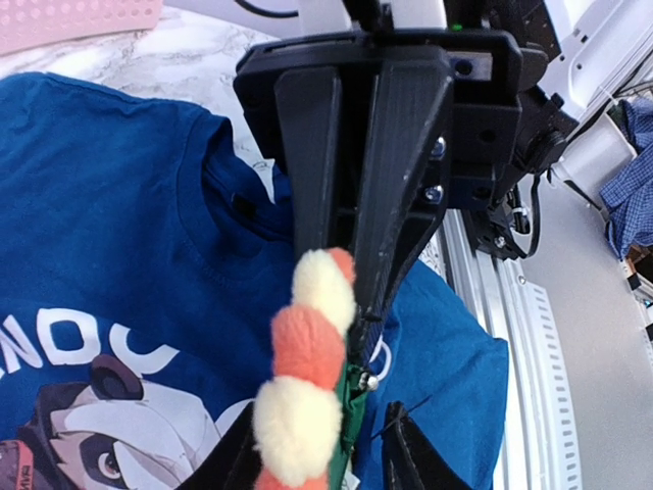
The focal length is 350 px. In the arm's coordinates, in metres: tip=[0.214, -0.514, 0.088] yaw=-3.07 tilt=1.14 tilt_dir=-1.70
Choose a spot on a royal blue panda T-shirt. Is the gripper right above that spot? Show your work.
Royal blue panda T-shirt: pixel (146, 244)
Going straight down, the gripper lands at: (324, 419)
Gap right in the image: about -0.074 m
Gap up in the image: about 0.084 m
Image right, in the arm's axes = (cos(yaw), sin(yaw)) = (cos(-3.07), sin(-3.07)) = (-0.997, -0.072)
Image up, in the arm's axes = (-sin(yaw), cos(yaw)) = (0.072, -0.997)
Move = gap right * image right + gap up * image up = -0.074 * (-0.997, -0.072) + 0.084 * (0.072, -0.997) = (0.080, -0.078) m
New position = tip + move = (0.214, -0.514) + (0.080, -0.078) = (0.294, -0.592) m
Distance to move = sqrt(0.080^2 + (-0.078)^2) = 0.112 m
Lined up (within 0.02 m)? 0.112 >= 0.02, so no
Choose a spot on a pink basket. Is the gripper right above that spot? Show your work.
Pink basket: pixel (80, 22)
Going straight down, the gripper lands at: (324, 419)
Gap right in the image: about -0.238 m
Gap up in the image: about 0.294 m
Image right, in the arm's axes = (cos(yaw), sin(yaw)) = (cos(-3.07), sin(-3.07)) = (-0.997, -0.072)
Image up, in the arm's axes = (-sin(yaw), cos(yaw)) = (0.072, -0.997)
Move = gap right * image right + gap up * image up = -0.238 * (-0.997, -0.072) + 0.294 * (0.072, -0.997) = (0.258, -0.276) m
New position = tip + move = (0.214, -0.514) + (0.258, -0.276) = (0.472, -0.790) m
Distance to move = sqrt(0.258^2 + (-0.276)^2) = 0.378 m
Lined up (within 0.02 m)? 0.378 >= 0.02, so no
